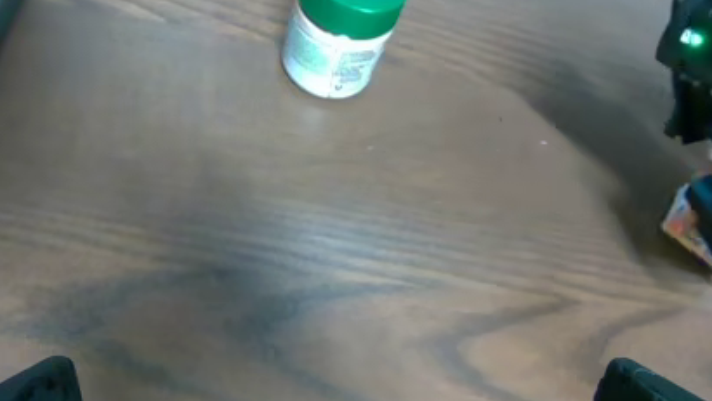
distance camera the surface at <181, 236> about 0.313 m
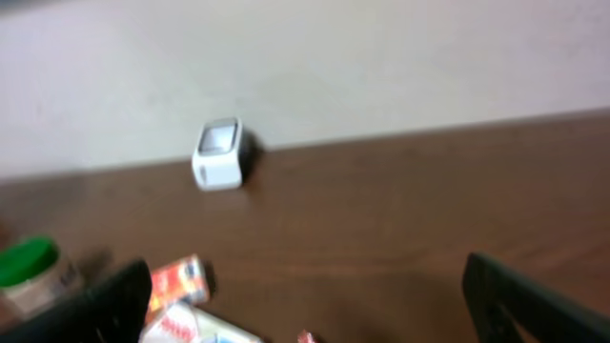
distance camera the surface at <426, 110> about 0.559 m
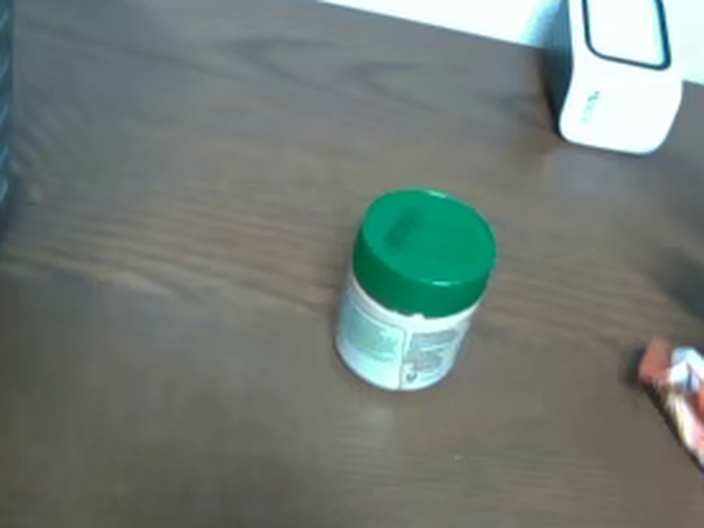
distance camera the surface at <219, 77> about 0.582 m
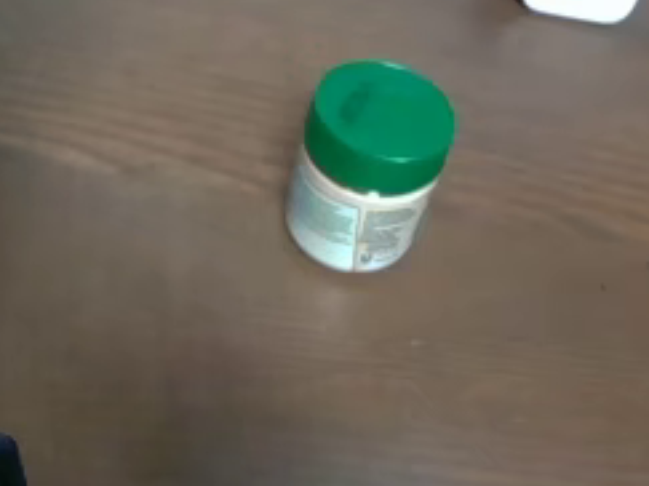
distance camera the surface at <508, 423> about 0.395 m
